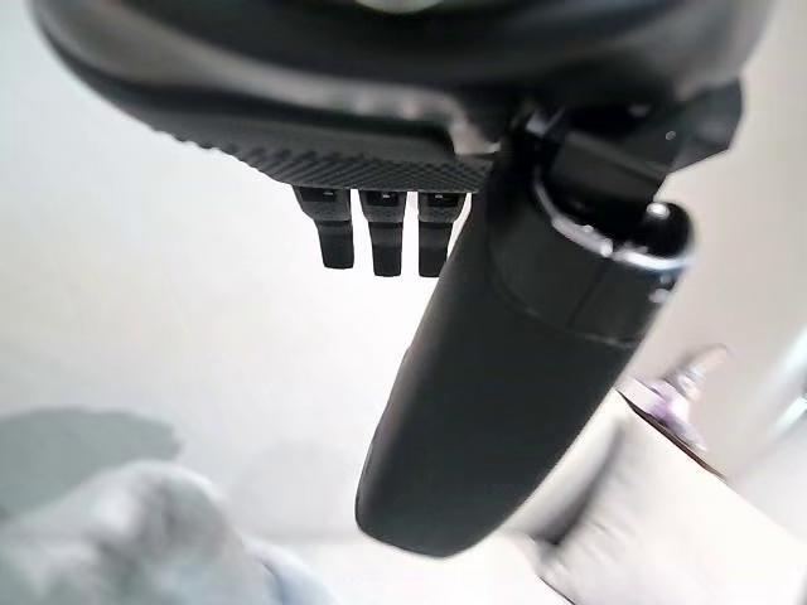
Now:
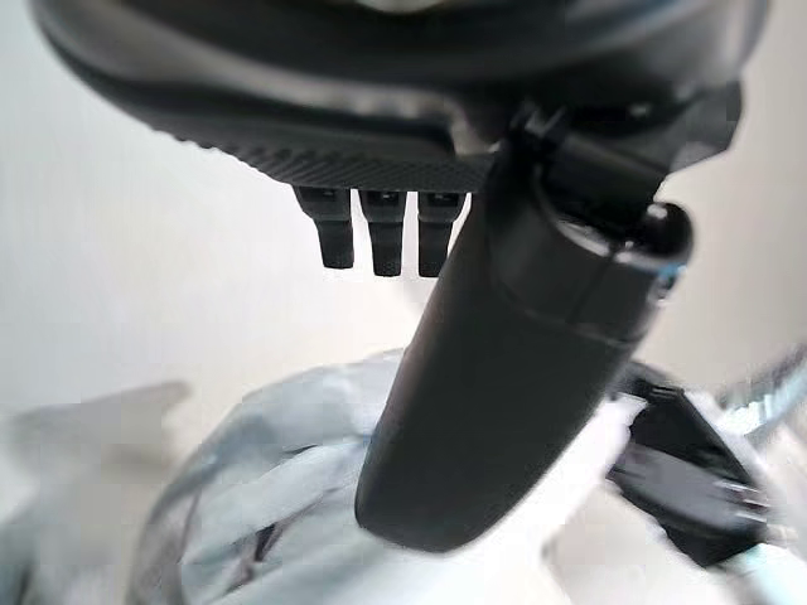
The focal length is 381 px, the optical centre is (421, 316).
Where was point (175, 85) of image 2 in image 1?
on the gripper
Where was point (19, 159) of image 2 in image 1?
[93, 263]
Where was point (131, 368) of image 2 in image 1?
[279, 452]
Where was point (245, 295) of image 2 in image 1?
[361, 331]
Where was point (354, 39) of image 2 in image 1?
on the gripper
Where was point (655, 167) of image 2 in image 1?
on the gripper
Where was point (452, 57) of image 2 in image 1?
on the gripper
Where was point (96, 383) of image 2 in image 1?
[251, 481]
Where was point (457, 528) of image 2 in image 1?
on the gripper
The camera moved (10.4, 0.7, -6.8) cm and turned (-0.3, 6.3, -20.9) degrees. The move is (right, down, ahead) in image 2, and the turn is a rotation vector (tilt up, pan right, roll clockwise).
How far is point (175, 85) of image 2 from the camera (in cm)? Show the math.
Same point in image 1: it moves with the camera, so can't triangulate
Estimated depth ≈ 5.0 cm
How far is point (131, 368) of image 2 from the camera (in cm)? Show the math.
Same point in image 1: (279, 452)
Lens distortion: small
With the camera's turn undone = (279, 452) rotated by (0.3, -6.3, 20.9) degrees = (188, 387)
Disparity in x = 188 − 131 = 57 px
Pixels from centre = 188 − 421 = -233 px
Depth = (focal length × move right − pixels from centre × move ahead) ÷ disparity = (381 × 10.4 − (-233) × (-6.8)) ÷ 57 = (3962.4 − 1584.4) ÷ 57 = 2378 ÷ 57 = 41.7 cm
